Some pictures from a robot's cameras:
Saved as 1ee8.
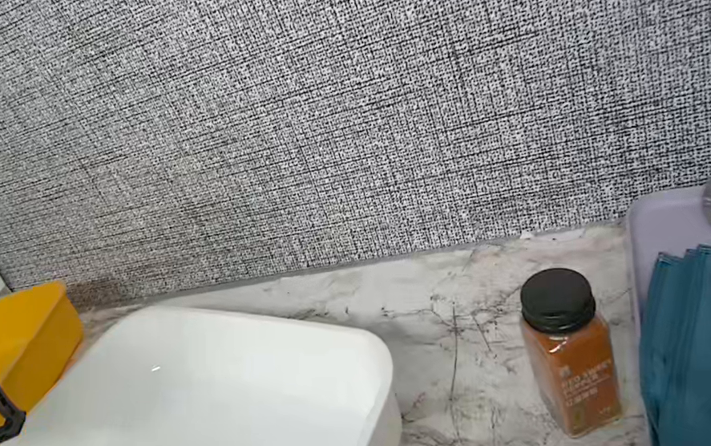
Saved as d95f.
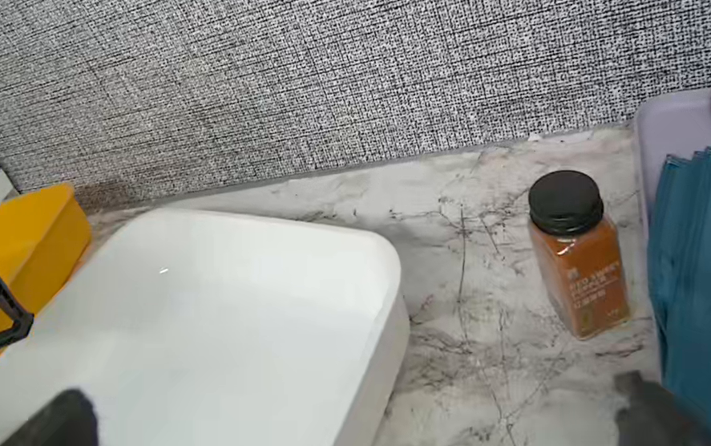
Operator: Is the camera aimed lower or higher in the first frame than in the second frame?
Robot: higher
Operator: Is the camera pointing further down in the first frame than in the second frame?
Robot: no
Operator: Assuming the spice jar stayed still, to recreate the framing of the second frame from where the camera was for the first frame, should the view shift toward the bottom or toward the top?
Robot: toward the bottom
